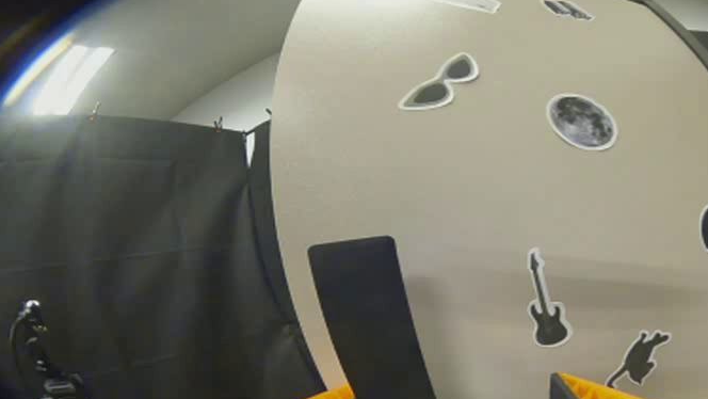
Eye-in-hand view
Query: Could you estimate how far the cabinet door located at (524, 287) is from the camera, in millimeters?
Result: Roughly 138 mm.
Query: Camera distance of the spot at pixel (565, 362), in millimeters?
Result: Maybe 123 mm.
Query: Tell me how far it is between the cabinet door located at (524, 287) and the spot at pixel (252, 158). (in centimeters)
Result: Somewhere around 104.8 cm.
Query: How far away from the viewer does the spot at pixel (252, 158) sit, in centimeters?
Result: That's 107.8 cm.
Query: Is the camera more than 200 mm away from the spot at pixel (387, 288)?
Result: No.
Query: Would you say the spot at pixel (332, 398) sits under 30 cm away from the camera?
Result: Yes.
